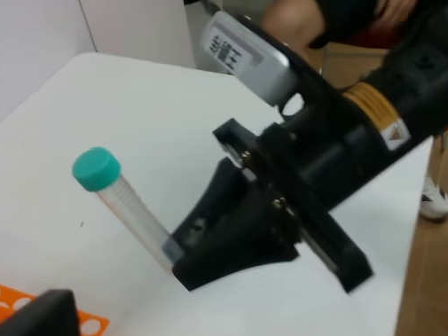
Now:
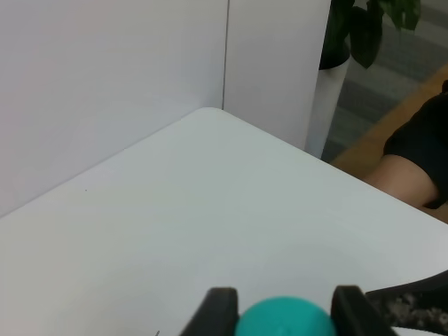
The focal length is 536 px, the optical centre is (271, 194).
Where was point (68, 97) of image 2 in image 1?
out of view
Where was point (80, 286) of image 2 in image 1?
[5, 239]
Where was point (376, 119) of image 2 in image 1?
hidden
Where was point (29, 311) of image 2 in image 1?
out of view
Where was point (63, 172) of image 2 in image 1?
out of view
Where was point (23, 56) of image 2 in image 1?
out of view
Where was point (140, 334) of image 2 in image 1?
[64, 254]
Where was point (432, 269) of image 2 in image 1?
hidden
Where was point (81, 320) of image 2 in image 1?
[14, 259]
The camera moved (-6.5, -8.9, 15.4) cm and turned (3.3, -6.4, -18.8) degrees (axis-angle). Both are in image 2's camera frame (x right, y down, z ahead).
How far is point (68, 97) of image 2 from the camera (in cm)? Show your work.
Same point in image 1: out of view, so can't triangulate
Estimated depth ≈ 55.9 cm
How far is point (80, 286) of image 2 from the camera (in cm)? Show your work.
Same point in image 1: (5, 239)
Lens distortion: small
Without the rotation = (5, 239) rotated by (-3.3, 6.4, 18.8) degrees = (69, 192)
Disparity in y = 192 - 286 = -94 px
Pixels from centre = 192 - 194 = -2 px
Depth = (focal length * move down - pixels from centre * move ahead) / disparity = (536 * (-8.9) - (-2) * 15.4) / (-94) = (-4770.4 - (-30.8)) / (-94) = -4739.6 / (-94) = 50.4 cm
